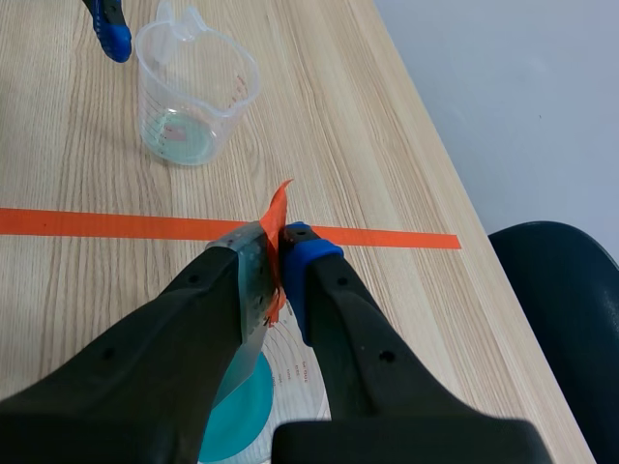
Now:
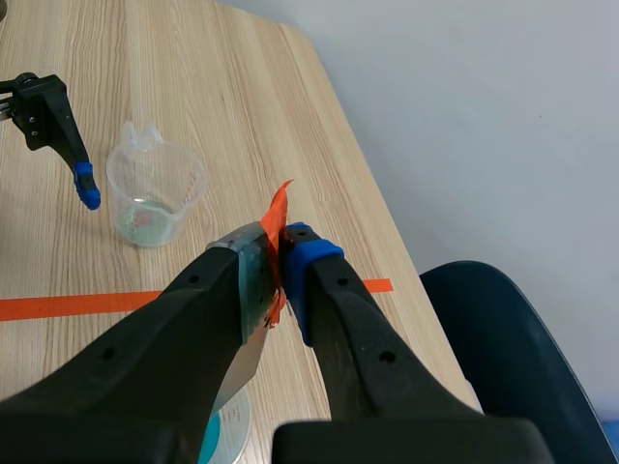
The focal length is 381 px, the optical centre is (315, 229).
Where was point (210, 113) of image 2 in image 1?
[253, 31]
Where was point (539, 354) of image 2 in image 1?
out of view
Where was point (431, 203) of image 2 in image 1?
[477, 172]
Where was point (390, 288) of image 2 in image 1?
[458, 246]
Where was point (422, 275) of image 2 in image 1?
[491, 236]
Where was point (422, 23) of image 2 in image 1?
out of view
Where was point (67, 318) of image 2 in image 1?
[79, 239]
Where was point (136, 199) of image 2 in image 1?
[169, 109]
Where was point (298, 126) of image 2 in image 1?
[350, 59]
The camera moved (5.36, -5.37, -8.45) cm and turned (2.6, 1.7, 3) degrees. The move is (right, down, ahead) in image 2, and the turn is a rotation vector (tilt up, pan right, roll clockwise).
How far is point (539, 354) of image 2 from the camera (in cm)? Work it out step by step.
In image 1: out of view, so can't triangulate
Depth by eye ≈ 52.8 cm
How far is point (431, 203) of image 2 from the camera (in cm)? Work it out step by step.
In image 1: (477, 172)
Lens distortion: small
Without the rotation = (477, 172) rotated by (-2.6, -1.7, -3) degrees = (460, 182)
Disparity in x = 460 - 431 = 29 px
Pixels from centre = 460 - 315 = 145 px
Depth = (focal length · move right - pixels from centre · move ahead) / disparity = (381 · 5.36 - 145 · (-8.45)) / 29 = (2042.16 - (-1225.25)) / 29 = 3267.41 / 29 = 112.7 cm
